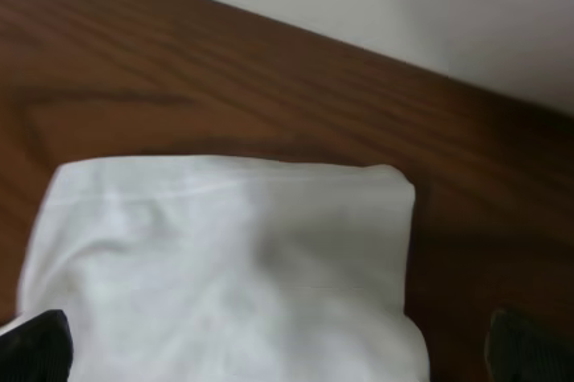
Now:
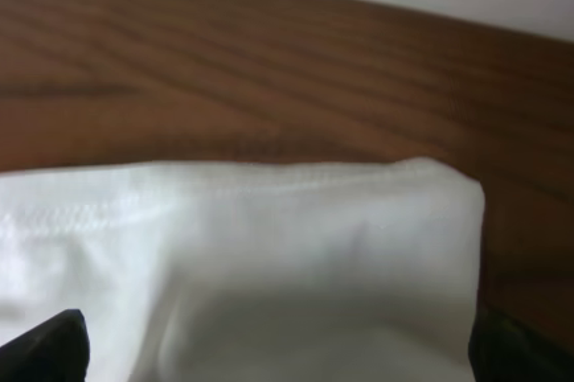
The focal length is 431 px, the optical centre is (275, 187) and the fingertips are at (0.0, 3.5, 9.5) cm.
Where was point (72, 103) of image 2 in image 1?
[148, 107]
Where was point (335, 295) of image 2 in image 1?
[327, 249]
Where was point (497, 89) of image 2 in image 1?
[441, 122]
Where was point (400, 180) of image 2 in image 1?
[370, 178]
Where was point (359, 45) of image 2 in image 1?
[351, 82]
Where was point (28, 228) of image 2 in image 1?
[126, 193]
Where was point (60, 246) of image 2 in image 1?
[146, 206]
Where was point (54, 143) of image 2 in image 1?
[139, 135]
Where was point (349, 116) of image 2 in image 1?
[341, 132]
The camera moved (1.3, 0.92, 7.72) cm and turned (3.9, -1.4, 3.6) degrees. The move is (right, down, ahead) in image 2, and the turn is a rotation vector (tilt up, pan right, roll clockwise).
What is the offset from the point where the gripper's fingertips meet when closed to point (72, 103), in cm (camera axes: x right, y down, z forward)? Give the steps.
In image 1: (148, 107)
Lens distortion: small
Without the rotation = (148, 107) rotated by (-3.9, 1.4, -3.6) degrees = (157, 145)
Parallax in x = 157 - 72 = 85 px
Pixels from centre = 157 - 275 = -118 px
Depth = (focal length · move right - pixels from centre · move ahead) / parallax = (431 · 1.3 - (-118) · 7.72) / 85 = (560.3 - (-910.96)) / 85 = 1471.26 / 85 = 17.3 cm
Right of the camera = (x - centre x) · depth / focal length = (72 - 275) · 17.3 / 431 = -8.1 cm
Down from the camera = (y - centre y) · depth / focal length = (103 - 187) · 17.3 / 431 = -3.4 cm
From the fingertips = (right, down, depth) - fingertips = (-8.1, -3.4, 17.3) - (0.0, 3.5, 9.5) = (-8.1, -6.9, 7.8) cm
Between the fingers? no
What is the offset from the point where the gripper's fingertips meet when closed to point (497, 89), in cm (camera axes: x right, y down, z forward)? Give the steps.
In image 1: (441, 122)
Lens distortion: small
Without the rotation = (441, 122) rotated by (-3.9, 1.4, -3.6) degrees = (448, 141)
Parallax in y = 141 - 89 = 52 px
Pixels from centre = 141 - 187 = -46 px
Depth = (focal length · move down - pixels from centre · move ahead) / parallax = (431 · 0.92 - (-46) · 7.72) / 52 = (396.52 - (-355.12)) / 52 = 751.64 / 52 = 14.5 cm
Right of the camera = (x - centre x) · depth / focal length = (497 - 275) · 14.5 / 431 = 7.5 cm
Down from the camera = (y - centre y) · depth / focal length = (89 - 187) · 14.5 / 431 = -3.3 cm
From the fingertips = (right, down, depth) - fingertips = (7.5, -3.3, 14.5) - (0.0, 3.5, 9.5) = (7.5, -6.8, 5.0) cm
Between the fingers? no
